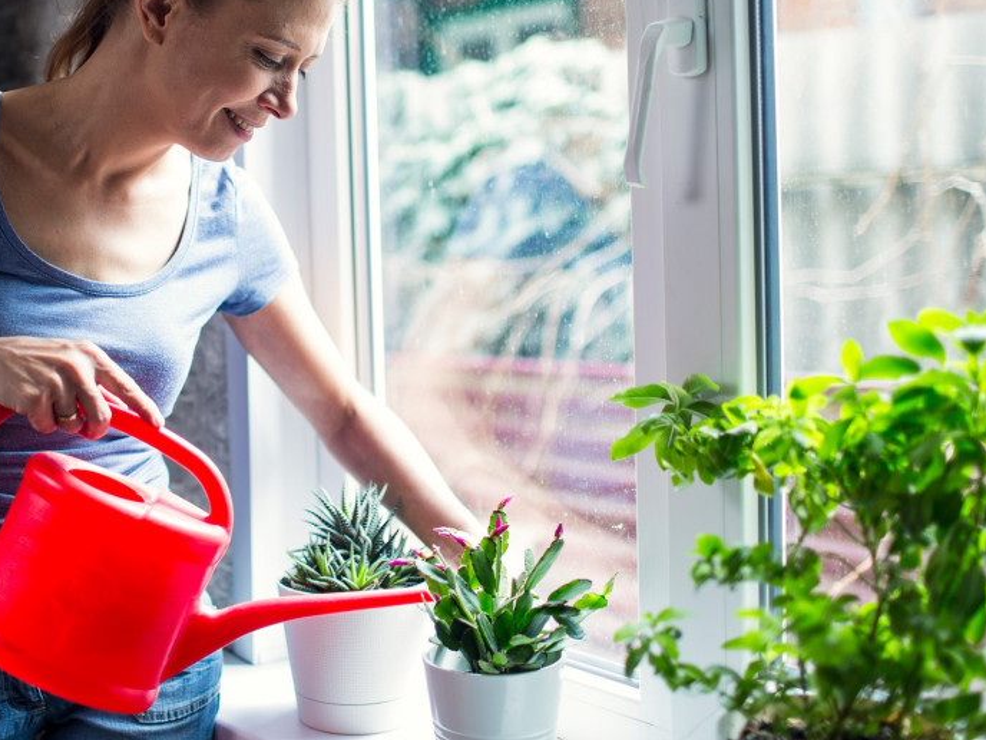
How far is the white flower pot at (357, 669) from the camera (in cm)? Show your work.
Edges: (284, 629), (430, 629)
Physical size: about 15.9 cm
Apparent size = 430 - 284 = 146 px
Focal length: about 1110 px
Depth = focal length * physical size / apparent size = 1110 * 15.9 / 146 = 120.9 cm
